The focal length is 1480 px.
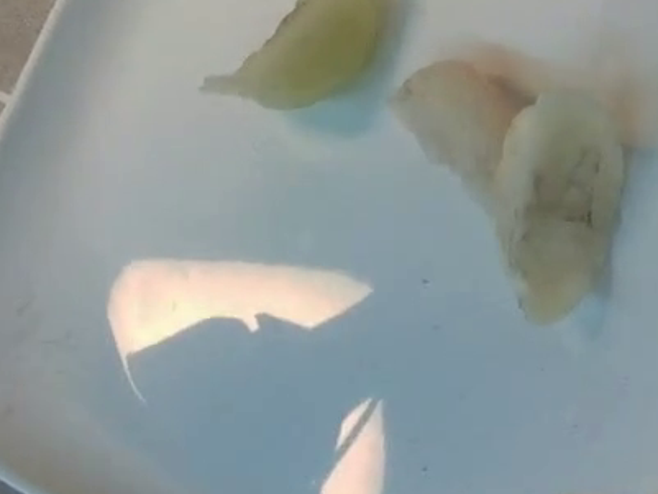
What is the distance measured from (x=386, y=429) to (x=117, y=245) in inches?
3.96

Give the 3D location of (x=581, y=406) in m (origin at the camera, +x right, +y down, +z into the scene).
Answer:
(0.063, 0.040, 0.372)

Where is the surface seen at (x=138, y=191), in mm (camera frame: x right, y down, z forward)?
(-54, -16, 443)

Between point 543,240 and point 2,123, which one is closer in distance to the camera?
point 543,240

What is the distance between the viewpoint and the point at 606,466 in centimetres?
36.5

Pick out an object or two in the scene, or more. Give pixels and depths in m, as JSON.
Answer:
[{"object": "plate", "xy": [43, 266], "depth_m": 0.447}]

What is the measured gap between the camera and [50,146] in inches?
17.84

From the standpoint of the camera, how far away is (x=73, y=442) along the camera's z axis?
1.410 ft

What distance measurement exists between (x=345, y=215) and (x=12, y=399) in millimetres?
108

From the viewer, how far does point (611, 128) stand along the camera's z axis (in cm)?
38.0

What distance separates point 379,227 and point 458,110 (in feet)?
0.129

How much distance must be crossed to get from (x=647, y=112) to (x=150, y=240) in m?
0.147

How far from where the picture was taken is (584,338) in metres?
0.377

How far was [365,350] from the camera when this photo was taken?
0.402 metres

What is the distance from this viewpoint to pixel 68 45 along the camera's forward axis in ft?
1.488

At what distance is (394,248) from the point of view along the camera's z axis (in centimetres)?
40.5

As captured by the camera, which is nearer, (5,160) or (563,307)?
(563,307)
